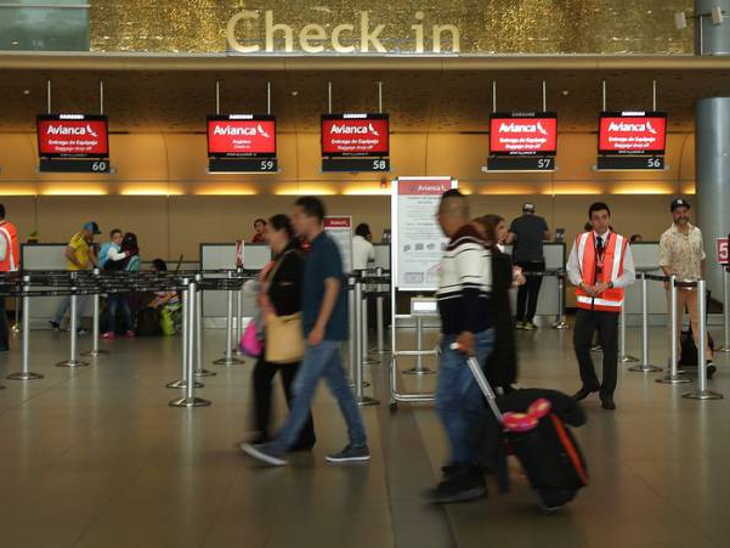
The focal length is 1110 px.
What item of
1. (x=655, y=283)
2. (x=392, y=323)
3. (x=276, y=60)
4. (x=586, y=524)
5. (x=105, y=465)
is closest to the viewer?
(x=586, y=524)

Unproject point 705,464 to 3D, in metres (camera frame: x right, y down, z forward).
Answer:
(2.02, 1.14, 6.55)

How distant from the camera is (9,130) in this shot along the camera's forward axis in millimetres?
21316

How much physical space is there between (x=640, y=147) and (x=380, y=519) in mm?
12043

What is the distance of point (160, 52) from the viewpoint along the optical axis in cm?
1508

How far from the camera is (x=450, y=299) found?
5930 mm

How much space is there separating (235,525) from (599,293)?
175 inches

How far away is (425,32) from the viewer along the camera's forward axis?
15.7m

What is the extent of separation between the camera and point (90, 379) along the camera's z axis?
11.2m

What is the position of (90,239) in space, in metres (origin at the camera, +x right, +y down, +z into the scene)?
(-4.24, -0.53, 17.31)

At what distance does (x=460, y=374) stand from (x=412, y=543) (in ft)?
4.01

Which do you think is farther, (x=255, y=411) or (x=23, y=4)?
(x=23, y=4)

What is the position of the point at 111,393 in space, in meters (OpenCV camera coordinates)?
(-2.30, 1.08, 10.16)

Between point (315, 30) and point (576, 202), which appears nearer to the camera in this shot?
point (315, 30)

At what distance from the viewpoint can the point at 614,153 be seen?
1631cm

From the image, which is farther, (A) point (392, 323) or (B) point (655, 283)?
(B) point (655, 283)

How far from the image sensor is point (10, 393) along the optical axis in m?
10.2

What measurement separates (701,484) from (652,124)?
36.2 feet

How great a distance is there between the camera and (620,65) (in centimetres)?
1510

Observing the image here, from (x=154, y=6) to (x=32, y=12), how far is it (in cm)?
165

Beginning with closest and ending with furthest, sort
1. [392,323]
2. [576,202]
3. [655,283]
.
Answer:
1. [392,323]
2. [655,283]
3. [576,202]

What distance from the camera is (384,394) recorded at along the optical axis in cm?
999

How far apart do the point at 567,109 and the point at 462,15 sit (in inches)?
153
